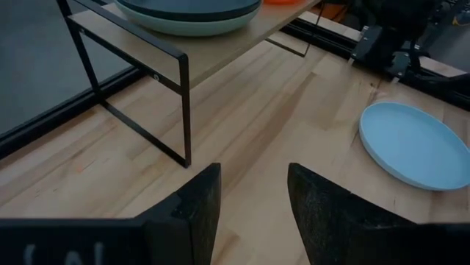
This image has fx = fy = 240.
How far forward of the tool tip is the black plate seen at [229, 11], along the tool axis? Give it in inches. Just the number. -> 7.4
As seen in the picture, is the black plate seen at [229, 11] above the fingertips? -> yes
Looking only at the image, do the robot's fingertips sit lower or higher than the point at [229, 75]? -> lower
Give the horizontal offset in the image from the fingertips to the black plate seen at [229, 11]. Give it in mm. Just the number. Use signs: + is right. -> -18
